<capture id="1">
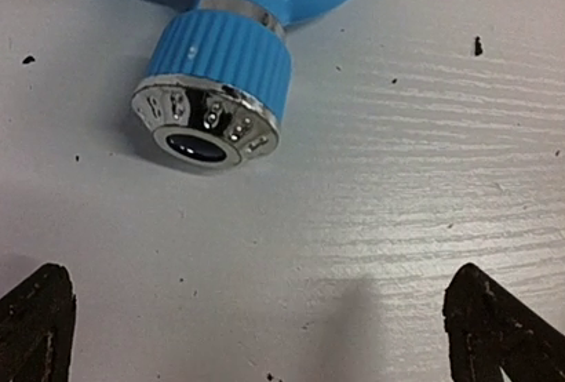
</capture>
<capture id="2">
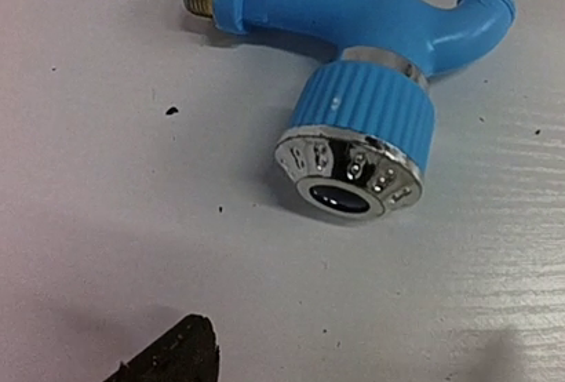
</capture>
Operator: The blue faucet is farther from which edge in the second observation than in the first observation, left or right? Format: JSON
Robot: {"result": "left"}
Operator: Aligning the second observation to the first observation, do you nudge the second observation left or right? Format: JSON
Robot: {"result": "left"}
